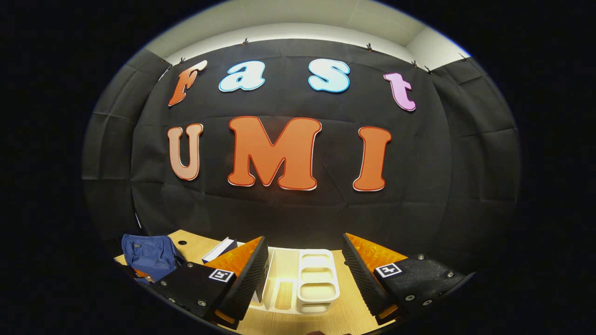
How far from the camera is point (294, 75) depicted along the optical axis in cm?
52.8

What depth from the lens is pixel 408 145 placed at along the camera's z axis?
567 millimetres

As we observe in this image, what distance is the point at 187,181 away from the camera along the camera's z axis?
0.608 metres

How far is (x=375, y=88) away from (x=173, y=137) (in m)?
1.060

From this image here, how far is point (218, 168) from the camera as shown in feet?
1.929

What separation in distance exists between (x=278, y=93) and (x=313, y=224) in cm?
66.1

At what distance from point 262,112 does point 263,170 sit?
26.4cm

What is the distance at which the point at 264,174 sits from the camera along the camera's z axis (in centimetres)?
58.0

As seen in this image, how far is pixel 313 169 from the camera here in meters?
0.578

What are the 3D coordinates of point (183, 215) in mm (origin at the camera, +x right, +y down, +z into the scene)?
(-677, 297, 643)

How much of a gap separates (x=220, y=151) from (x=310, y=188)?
1.371 feet

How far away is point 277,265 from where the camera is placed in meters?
0.422

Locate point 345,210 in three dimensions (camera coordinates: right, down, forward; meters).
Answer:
(0.201, 0.195, 0.615)

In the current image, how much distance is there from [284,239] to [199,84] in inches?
39.79

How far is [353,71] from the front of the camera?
526mm

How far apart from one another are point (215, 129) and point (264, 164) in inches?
11.39

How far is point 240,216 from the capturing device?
63.1 cm

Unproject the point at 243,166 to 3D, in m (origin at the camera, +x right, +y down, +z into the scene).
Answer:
(-0.224, -0.021, 0.576)
